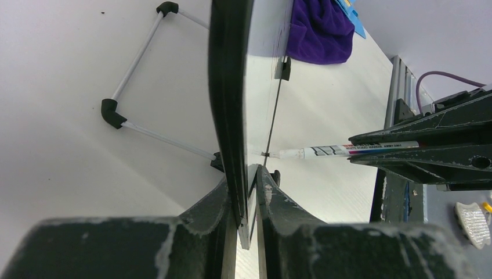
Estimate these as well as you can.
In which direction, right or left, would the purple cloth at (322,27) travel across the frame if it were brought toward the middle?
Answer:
left
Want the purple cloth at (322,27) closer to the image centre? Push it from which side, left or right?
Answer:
right
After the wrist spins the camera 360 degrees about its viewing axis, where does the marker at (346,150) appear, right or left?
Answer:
right
